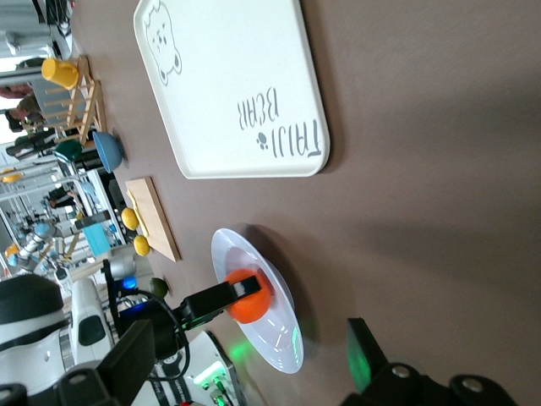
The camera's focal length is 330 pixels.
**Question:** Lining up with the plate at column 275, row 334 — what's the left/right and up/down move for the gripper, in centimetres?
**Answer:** Right by 1.8cm; down by 16.8cm

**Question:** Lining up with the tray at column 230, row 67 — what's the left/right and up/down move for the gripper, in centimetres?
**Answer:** Left by 3.3cm; up by 18.5cm

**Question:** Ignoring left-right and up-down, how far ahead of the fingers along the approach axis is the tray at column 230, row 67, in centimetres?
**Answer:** 21.4cm

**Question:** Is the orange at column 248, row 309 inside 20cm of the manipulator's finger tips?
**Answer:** No

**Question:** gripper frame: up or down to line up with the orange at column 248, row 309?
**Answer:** Down

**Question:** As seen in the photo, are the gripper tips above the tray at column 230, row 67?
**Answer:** No

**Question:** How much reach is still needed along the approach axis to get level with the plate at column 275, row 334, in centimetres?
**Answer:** 29.9cm

